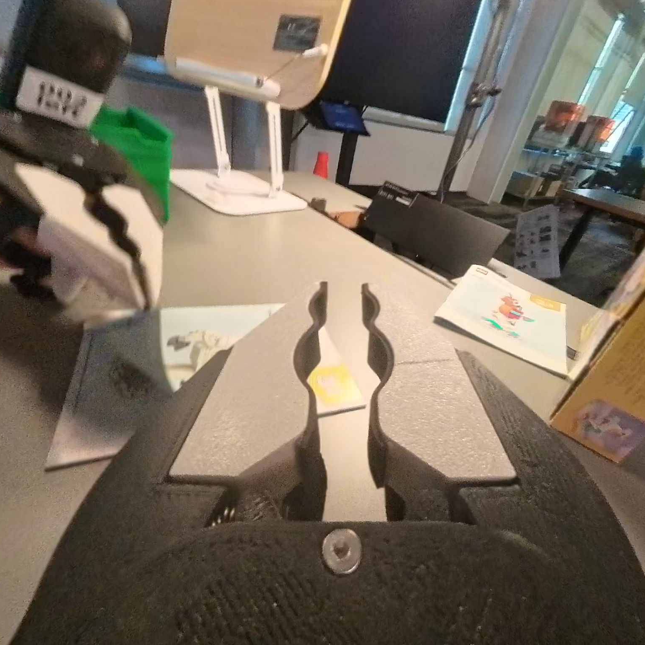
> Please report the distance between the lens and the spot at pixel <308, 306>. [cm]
It's 11.6 cm away.
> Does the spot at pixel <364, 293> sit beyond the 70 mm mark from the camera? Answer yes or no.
Yes.
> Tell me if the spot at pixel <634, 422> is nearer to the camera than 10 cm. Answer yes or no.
No.
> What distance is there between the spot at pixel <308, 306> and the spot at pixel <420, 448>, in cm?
I'd say 6.2 cm.
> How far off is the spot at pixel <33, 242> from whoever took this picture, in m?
Looks like 0.212 m.
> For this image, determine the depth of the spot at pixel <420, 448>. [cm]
Roughly 6.8 cm from the viewpoint.
